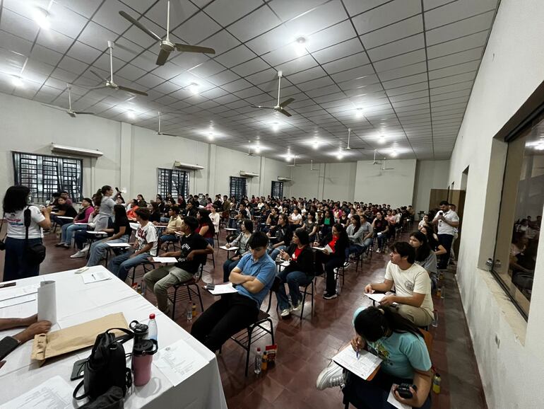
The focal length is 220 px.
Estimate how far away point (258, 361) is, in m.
2.064
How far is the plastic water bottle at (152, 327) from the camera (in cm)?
122.6
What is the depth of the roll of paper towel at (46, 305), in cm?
132.7
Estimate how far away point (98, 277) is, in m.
2.045
